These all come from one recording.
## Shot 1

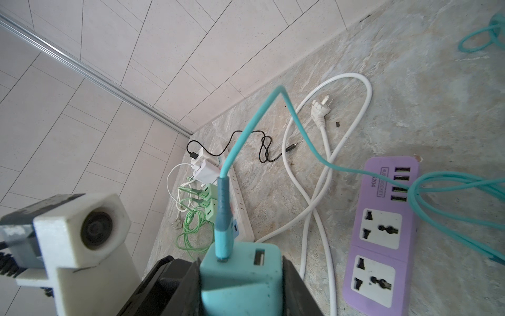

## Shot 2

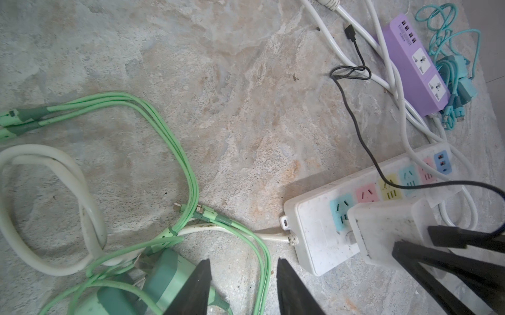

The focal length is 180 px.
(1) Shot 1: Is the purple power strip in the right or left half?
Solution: right
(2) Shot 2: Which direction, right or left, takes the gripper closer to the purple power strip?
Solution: right
